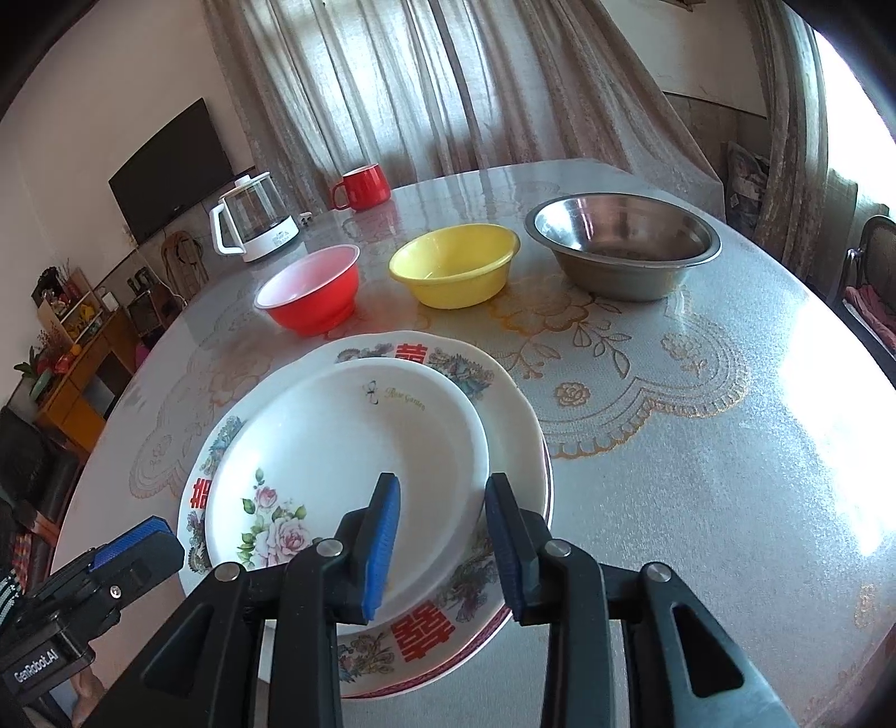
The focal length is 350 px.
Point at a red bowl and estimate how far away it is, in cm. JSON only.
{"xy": [309, 297], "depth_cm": 27.4}
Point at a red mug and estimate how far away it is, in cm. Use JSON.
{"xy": [365, 185], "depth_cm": 59.6}
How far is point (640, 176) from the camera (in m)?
1.215
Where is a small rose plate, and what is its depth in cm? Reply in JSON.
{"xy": [318, 448], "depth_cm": 19.1}
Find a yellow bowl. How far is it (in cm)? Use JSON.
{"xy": [480, 251], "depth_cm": 31.3}
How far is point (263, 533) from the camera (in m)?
0.157
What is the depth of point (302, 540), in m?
0.156
